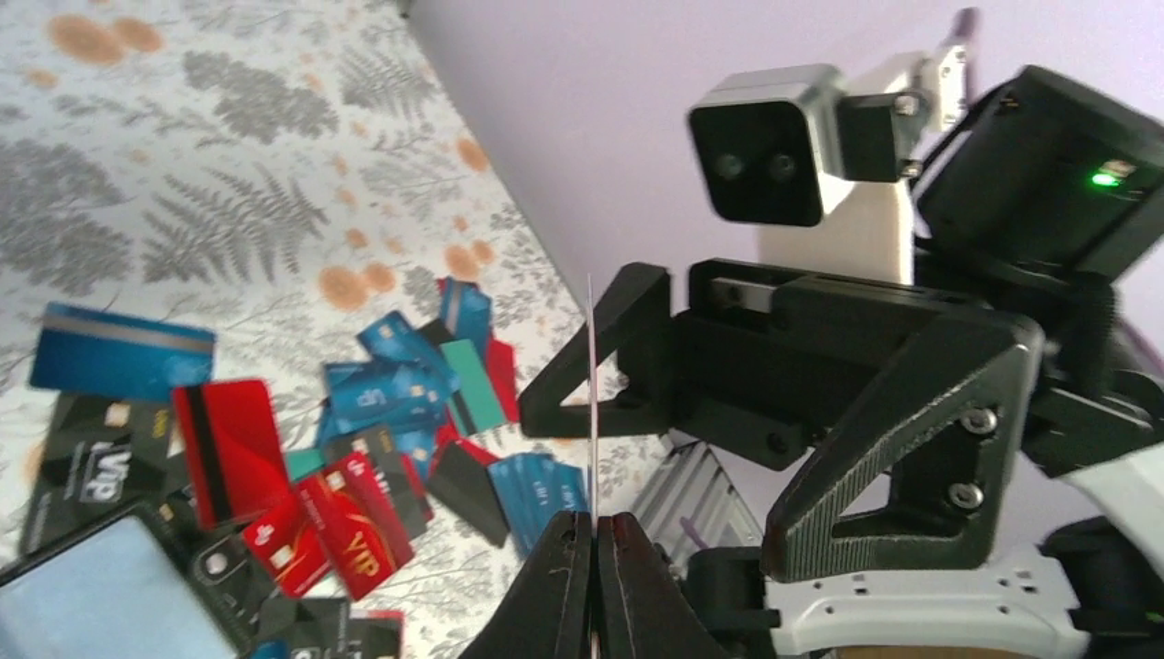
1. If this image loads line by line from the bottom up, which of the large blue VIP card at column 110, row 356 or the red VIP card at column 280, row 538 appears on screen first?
the red VIP card
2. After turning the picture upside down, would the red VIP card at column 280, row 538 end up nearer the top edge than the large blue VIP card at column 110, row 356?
yes
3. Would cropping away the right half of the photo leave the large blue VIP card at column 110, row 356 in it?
yes
